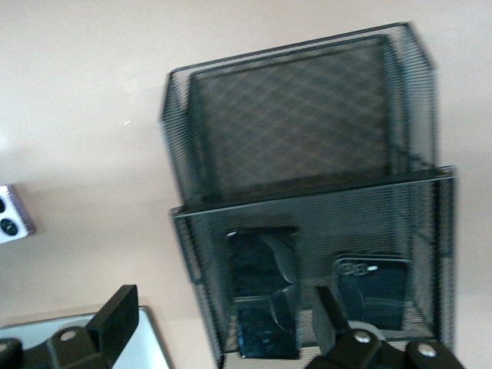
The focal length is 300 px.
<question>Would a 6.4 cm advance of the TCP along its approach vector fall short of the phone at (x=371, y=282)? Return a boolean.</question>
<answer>true</answer>
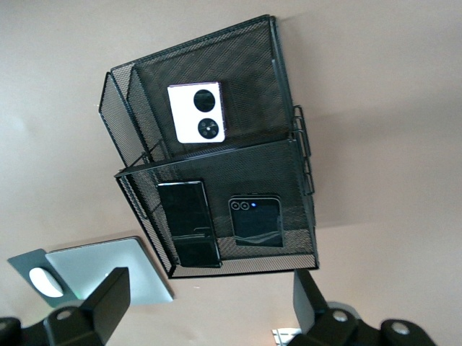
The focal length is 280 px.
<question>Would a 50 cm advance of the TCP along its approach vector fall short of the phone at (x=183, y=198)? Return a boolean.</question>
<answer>false</answer>
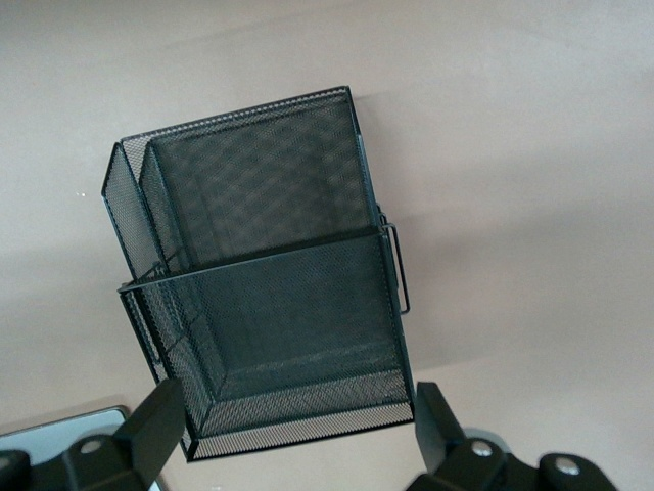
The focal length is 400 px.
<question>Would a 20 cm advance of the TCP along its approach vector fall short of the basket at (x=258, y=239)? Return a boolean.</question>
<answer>true</answer>
